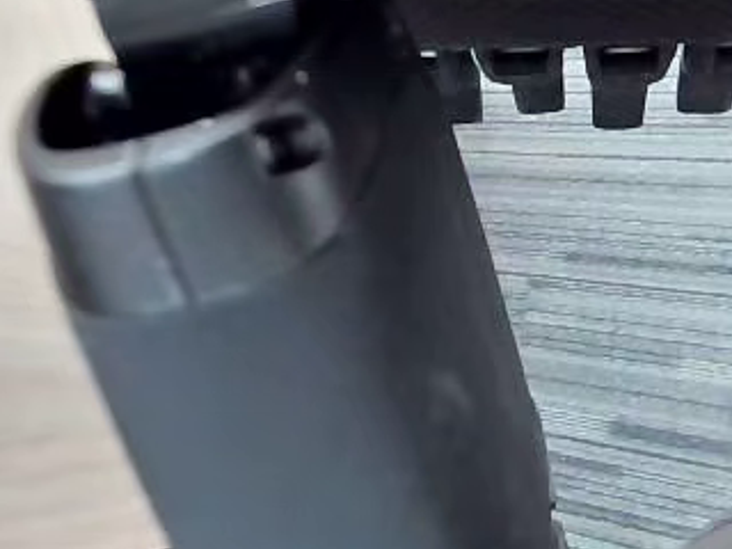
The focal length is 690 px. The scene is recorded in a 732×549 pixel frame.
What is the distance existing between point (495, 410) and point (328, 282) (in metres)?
0.022

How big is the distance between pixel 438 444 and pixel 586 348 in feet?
1.868

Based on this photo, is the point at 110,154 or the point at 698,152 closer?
the point at 110,154

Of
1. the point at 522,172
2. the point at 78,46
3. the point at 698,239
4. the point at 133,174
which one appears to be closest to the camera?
the point at 133,174

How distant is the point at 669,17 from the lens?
0.063 metres

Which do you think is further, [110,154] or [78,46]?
[78,46]

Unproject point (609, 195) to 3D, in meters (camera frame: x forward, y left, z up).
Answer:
(0.600, -0.222, 0.071)

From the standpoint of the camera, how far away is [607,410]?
22.84 inches

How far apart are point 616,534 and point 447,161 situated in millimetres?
587

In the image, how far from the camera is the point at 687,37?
0.230 feet

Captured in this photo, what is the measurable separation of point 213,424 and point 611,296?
1.897 feet

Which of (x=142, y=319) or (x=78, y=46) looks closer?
(x=142, y=319)

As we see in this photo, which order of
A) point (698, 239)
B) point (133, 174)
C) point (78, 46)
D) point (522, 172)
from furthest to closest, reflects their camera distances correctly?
point (522, 172)
point (698, 239)
point (78, 46)
point (133, 174)

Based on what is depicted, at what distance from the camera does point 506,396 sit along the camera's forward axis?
0.217 ft

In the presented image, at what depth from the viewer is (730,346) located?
0.532 meters

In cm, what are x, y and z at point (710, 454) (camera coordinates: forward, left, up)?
(53.3, -27.8, -14.8)

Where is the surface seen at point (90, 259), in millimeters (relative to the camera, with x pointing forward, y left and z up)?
(55, 19, 1)

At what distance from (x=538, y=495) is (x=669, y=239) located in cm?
55.6

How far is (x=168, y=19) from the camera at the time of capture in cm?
5.6

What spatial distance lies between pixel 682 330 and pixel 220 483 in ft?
1.866

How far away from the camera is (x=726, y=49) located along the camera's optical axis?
0.088 metres

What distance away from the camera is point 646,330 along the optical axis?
1.869ft

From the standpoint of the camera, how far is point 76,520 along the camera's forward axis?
0.383 m
